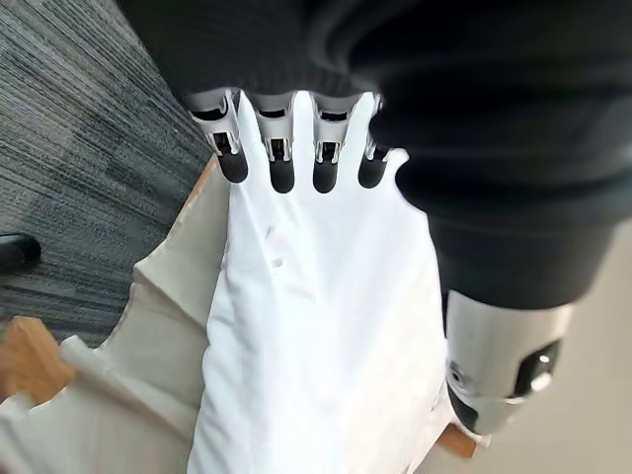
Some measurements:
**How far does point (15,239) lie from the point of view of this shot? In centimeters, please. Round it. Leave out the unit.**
56

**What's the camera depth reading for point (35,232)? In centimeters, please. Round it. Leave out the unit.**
58

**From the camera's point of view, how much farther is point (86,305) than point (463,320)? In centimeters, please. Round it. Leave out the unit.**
61

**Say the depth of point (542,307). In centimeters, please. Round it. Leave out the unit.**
7

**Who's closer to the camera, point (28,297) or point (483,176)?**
point (483,176)

